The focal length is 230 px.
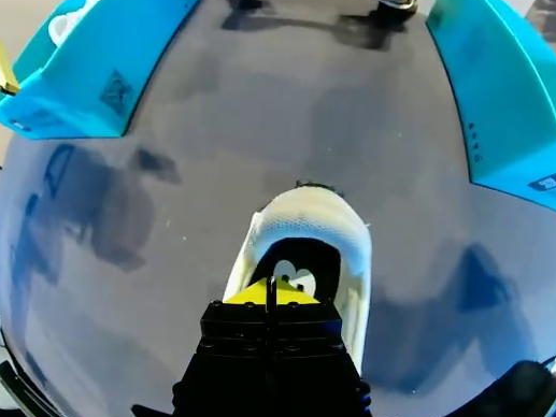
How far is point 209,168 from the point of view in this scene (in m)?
0.203

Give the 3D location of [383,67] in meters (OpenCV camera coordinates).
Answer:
(0.129, -0.168, 0.213)

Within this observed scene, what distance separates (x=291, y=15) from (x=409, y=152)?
0.245 meters

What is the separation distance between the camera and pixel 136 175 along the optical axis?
207 mm

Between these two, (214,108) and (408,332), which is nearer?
(408,332)

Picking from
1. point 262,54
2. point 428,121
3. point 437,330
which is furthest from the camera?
point 262,54

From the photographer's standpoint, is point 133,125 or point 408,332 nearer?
point 408,332

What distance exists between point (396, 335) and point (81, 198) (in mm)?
389

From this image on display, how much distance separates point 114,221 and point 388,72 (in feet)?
1.179

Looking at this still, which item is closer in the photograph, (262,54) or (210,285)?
(210,285)

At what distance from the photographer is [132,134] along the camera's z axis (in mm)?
215

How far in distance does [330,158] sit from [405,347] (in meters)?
0.204

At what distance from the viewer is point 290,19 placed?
23.1cm

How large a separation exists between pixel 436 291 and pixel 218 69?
338mm

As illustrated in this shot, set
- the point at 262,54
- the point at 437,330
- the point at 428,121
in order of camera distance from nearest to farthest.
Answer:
the point at 437,330
the point at 428,121
the point at 262,54

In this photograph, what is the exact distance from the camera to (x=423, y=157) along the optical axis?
0.639 ft

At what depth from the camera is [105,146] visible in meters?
0.216

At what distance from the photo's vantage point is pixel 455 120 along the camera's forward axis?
0.199 metres

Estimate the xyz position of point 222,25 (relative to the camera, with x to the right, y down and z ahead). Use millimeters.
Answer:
(-78, -259, 236)

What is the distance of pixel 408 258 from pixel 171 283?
0.726 feet

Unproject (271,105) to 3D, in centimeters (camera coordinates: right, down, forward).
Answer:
(-0.6, -10.2, 21.0)

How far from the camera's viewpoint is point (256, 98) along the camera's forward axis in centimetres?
21.2

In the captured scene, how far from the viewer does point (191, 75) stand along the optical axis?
22.2 cm
